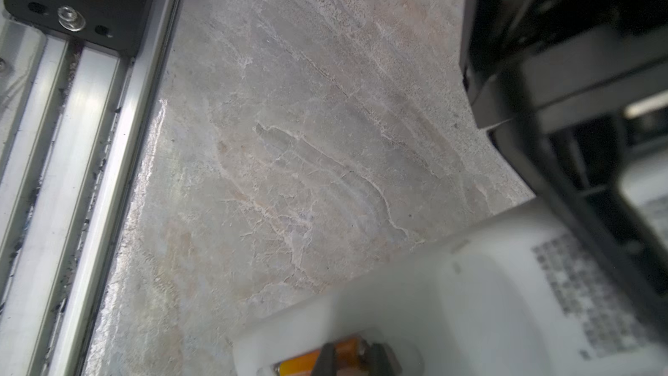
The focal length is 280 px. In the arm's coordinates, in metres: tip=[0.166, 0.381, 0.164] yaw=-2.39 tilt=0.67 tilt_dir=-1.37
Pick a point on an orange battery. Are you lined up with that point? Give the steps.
Orange battery: pixel (293, 369)
Spot straight below the gripper: (346, 357)
Error right in the image: about -0.013 m
Error up in the image: about -0.010 m
Image right, in the arm's axes = (cos(yaw), sin(yaw)) = (cos(-2.39), sin(-2.39)) = (-0.731, -0.683)
Image up, in the arm's axes = (-sin(yaw), cos(yaw)) = (0.683, -0.731)
Move = error right * image right + error up * image up = -0.013 * (-0.731, -0.683) + (-0.010) * (0.683, -0.731) = (0.003, 0.016) m
Target = tip + move = (0.166, 0.381) + (0.003, 0.016) = (0.169, 0.397) m
Distance to move = sqrt(0.003^2 + 0.016^2) = 0.016 m
Lined up (within 0.02 m)? 0.016 < 0.02, so yes
